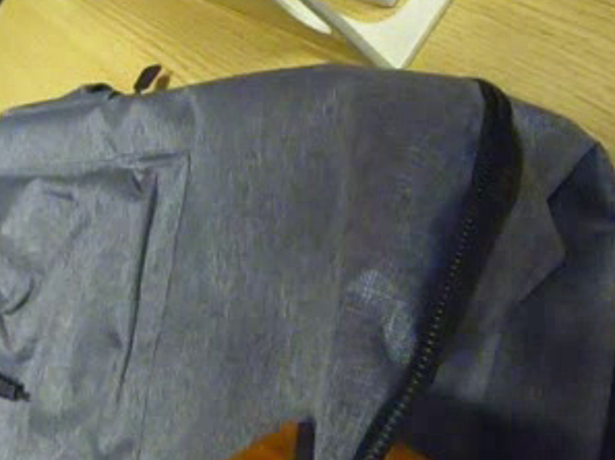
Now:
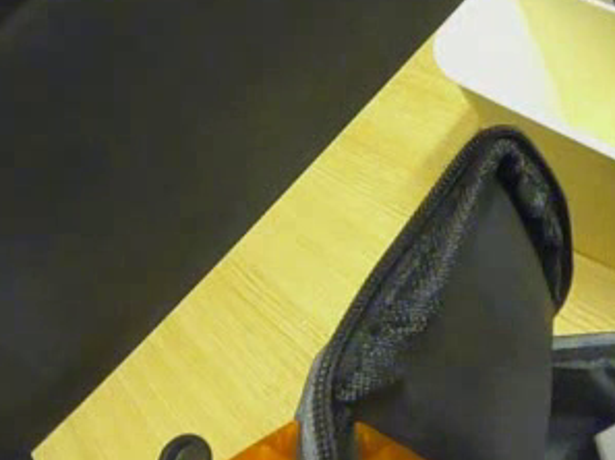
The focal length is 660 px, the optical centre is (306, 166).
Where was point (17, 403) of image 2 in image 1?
out of view
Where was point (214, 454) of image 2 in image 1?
out of view
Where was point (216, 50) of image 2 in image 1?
out of view
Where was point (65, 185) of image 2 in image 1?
out of view
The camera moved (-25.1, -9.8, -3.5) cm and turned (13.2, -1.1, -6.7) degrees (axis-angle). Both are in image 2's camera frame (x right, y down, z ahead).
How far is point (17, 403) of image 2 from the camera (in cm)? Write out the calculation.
In image 1: out of view, so can't triangulate
Depth by eye ≈ 51.7 cm
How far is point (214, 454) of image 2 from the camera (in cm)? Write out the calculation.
In image 1: out of view, so can't triangulate
Depth by eye ≈ 48.7 cm
